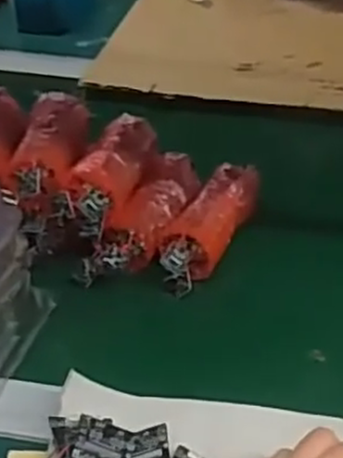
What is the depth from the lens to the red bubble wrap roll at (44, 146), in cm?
54.2
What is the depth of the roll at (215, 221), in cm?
54.3
